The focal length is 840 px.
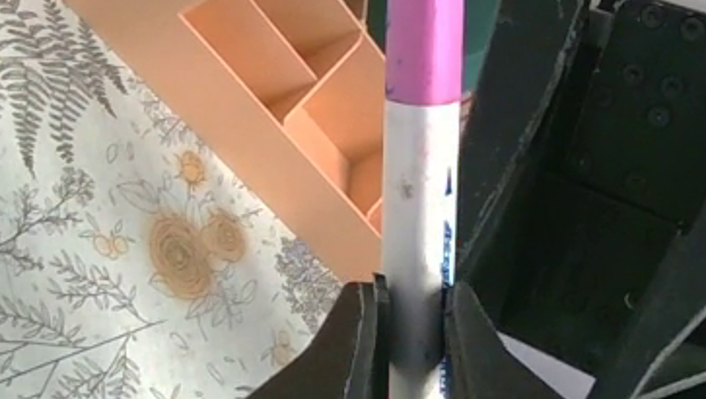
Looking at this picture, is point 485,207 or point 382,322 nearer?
point 382,322

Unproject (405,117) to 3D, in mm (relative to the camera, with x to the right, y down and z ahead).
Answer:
(8, -13, 130)

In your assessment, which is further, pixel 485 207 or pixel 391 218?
pixel 485 207

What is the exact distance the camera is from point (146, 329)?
1.201ft

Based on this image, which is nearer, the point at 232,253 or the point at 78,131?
the point at 78,131

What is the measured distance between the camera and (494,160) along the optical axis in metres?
0.199

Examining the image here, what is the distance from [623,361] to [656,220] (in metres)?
0.055

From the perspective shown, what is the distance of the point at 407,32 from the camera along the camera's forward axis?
0.127 meters

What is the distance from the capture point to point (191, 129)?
0.453 metres

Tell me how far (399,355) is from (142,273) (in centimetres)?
28.7

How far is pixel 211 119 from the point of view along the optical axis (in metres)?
0.447

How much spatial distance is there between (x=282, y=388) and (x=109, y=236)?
29.1cm

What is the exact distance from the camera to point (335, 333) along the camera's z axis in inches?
4.51

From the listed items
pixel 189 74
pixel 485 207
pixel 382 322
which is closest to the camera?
pixel 382 322

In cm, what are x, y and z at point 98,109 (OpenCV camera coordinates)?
(-11.7, -4.2, 39.6)

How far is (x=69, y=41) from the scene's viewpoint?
39.8cm

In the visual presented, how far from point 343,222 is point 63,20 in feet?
0.607

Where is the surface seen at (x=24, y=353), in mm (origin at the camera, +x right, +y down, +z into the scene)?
(-116, 55, 309)

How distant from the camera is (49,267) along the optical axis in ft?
1.100

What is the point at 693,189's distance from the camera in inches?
8.02

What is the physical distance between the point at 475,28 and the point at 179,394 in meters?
0.284

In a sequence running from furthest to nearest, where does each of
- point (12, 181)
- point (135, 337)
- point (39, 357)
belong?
1. point (135, 337)
2. point (12, 181)
3. point (39, 357)

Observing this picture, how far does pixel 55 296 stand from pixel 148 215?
0.076 meters
